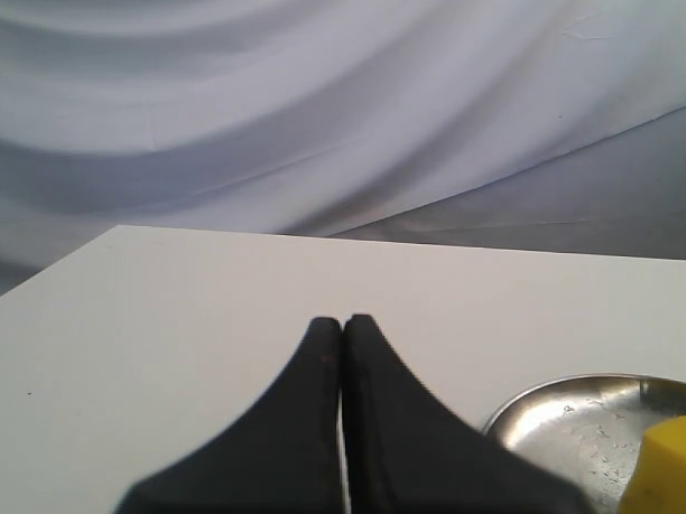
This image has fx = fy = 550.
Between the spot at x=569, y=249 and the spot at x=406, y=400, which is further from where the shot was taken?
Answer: spot at x=569, y=249
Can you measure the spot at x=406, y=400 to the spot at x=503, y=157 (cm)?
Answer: 106.5
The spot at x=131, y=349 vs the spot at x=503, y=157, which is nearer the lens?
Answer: spot at x=131, y=349
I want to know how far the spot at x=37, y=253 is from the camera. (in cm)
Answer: 111.4
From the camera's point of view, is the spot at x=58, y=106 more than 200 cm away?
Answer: No
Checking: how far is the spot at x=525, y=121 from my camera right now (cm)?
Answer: 104.6
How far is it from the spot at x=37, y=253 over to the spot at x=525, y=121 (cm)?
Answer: 99.4
